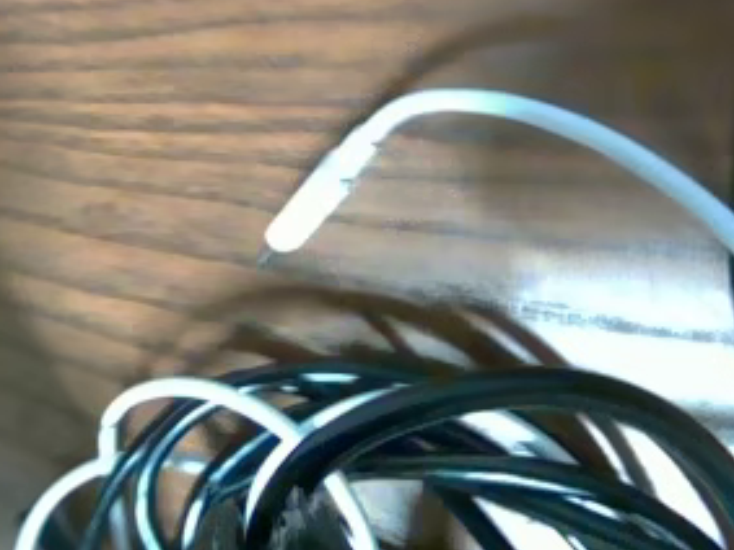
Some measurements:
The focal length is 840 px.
In three-dimensional space, how far apart are pixel (361, 177) and pixel (216, 341)? A rough figure will do. The direct distance between pixel (361, 177) and pixel (216, 341) works out to 0.05 metres.
How far into the scene is pixel (216, 341), counting from the camera? A rough figure will do. Pixel (216, 341) is at a depth of 0.16 metres.
What's the camera's distance to pixel (379, 214)? A rough figure will do. Relative to the camera, pixel (379, 214) sits at a depth of 0.14 metres.
How far into the scene is pixel (667, 53), counting from the camera? A rough figure will do. Relative to the camera, pixel (667, 53) sits at a depth of 0.11 metres.
what is distance between pixel (667, 53) and pixel (149, 198)
A rough figure will do. Pixel (667, 53) and pixel (149, 198) sit about 0.09 metres from each other.
Between pixel (379, 214) and pixel (133, 548), how far is it? A rough figure will do. Going straight from pixel (133, 548) to pixel (379, 214) covers 0.10 metres.
